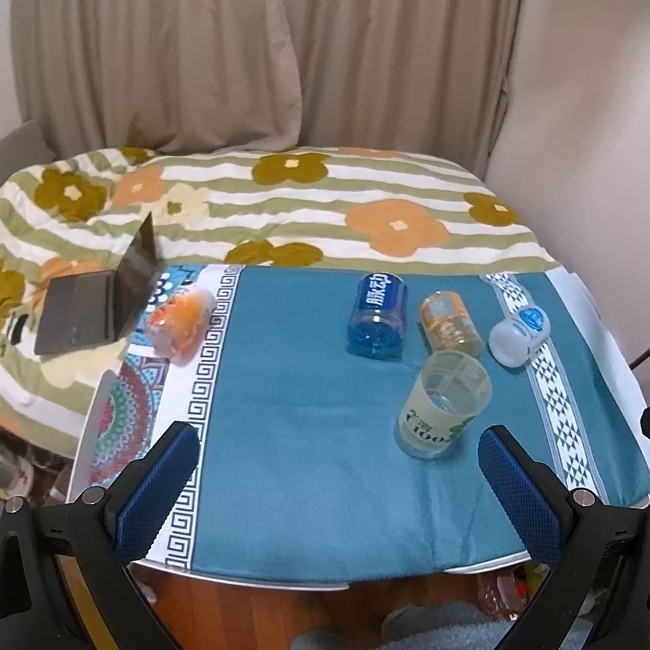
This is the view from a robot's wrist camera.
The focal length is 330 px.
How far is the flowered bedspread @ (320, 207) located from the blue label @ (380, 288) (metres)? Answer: 0.618 metres
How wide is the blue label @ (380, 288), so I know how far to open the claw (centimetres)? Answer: 4.7 centimetres
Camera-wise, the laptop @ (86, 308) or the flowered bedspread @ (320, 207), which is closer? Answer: the laptop
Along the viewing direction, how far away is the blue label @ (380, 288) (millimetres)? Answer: 377 millimetres
